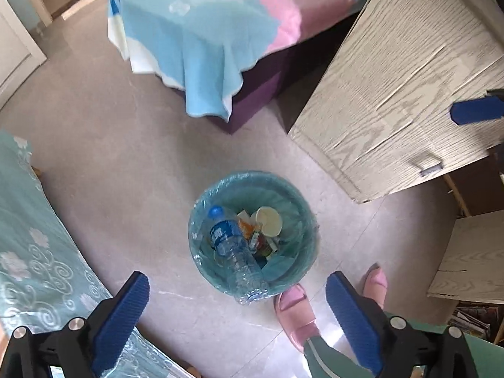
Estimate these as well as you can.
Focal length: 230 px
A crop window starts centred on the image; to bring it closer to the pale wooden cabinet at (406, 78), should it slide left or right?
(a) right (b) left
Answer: (a)
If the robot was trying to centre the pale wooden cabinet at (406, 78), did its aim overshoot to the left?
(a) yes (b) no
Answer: (a)
